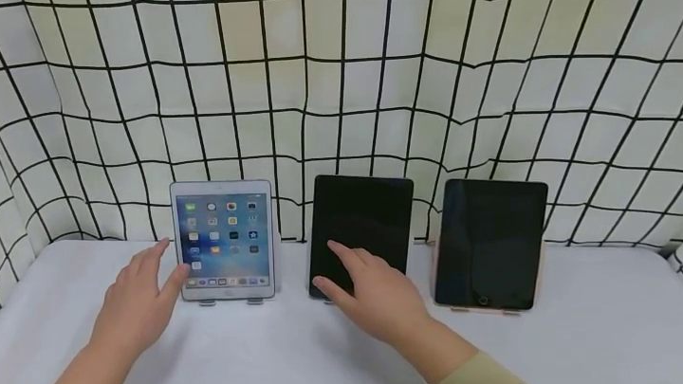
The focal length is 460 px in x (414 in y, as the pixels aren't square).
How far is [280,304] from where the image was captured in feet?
2.192

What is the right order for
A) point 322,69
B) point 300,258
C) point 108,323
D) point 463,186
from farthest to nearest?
point 300,258 → point 463,186 → point 322,69 → point 108,323

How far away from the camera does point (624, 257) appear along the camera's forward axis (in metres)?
0.789

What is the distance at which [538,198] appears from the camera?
0.649 m

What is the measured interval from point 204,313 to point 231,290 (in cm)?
5.0

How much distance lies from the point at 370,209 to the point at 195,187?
236mm

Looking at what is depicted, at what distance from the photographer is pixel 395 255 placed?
2.123 feet

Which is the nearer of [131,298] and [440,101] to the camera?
[131,298]

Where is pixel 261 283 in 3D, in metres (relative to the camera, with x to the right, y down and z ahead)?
(-0.114, 0.142, 0.660)

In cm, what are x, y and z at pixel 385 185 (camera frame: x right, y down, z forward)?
(5.7, -1.0, 62.9)

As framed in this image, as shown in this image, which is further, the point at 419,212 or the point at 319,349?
the point at 419,212

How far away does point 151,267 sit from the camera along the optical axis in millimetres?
534

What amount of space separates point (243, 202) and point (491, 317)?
1.269 ft

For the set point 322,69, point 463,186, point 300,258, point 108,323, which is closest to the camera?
point 108,323

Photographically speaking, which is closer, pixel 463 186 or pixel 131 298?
pixel 131 298

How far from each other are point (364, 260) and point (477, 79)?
12.05 inches

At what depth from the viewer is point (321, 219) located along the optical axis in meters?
0.639

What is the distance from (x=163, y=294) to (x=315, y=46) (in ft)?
1.226

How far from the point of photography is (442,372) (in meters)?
0.486

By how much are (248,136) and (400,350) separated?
36.1cm

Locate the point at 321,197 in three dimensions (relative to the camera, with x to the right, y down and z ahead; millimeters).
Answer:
(-28, 8, 633)

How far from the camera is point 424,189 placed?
719 millimetres

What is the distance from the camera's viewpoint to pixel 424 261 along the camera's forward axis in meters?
0.754
